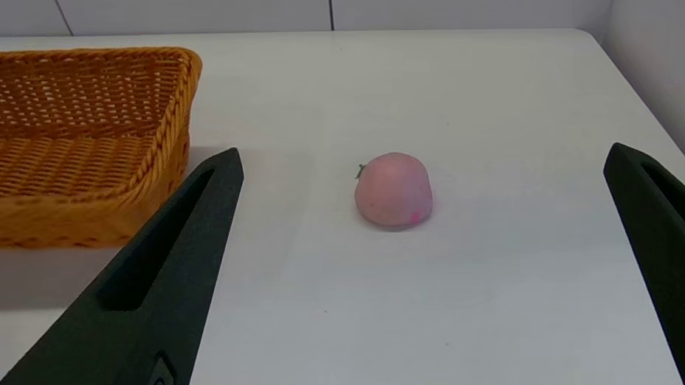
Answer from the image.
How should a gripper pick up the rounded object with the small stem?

Close the jaws gently around its sides, using only enough force to hold it without squashing or marking it.

How far is the spot at 393,189 from me, looking through this camera? Reply in plain English.

The spot at 393,189 appears at a camera distance of 33.7 centimeters.

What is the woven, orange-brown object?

It is a wicker-style basket.

For this image, determine the depth of the basket at 46,135. Reply in plain English.

The range from the camera to the basket at 46,135 is 47.3 centimeters.

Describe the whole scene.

A pinkish, rounded object that looks like a fruit or vegetable sits on a plain white surface, with a woven orange-brown basket partly in view on the left. Two dark gripper fingers reach in from the left and right edges, and pale panels are visible behind the surface.

Distance from camera: which is greater, point 469,68 or point 565,144? Reply in plain English.

Depth comparison of point 469,68 and point 565,144: the farther is point 469,68.

